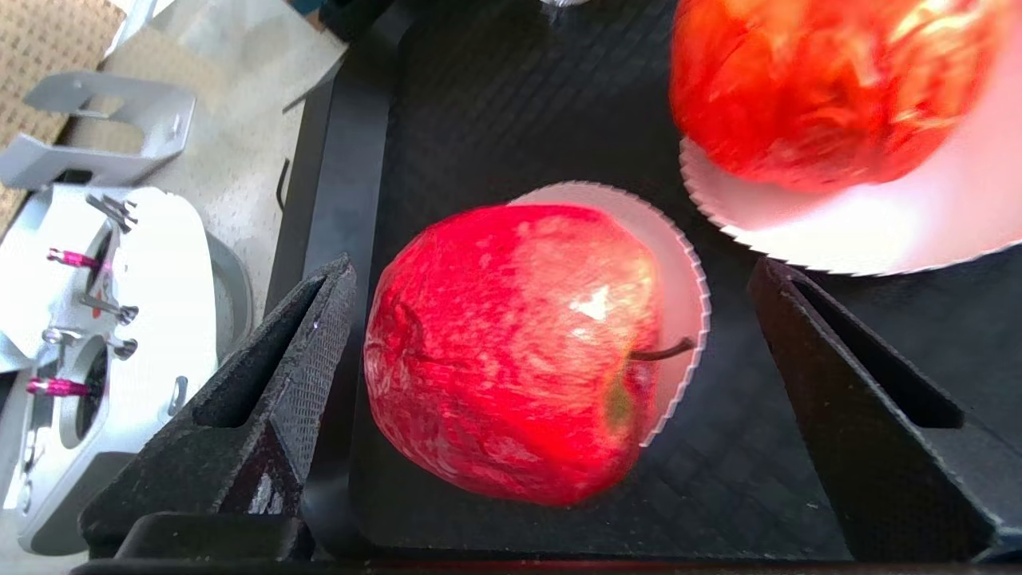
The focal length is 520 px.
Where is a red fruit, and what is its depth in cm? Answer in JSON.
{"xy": [516, 304], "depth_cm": 11.0}
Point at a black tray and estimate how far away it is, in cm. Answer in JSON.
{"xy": [495, 98], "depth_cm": 25.3}
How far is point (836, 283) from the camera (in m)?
0.147
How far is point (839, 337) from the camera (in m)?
0.094
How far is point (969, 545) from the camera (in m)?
0.063
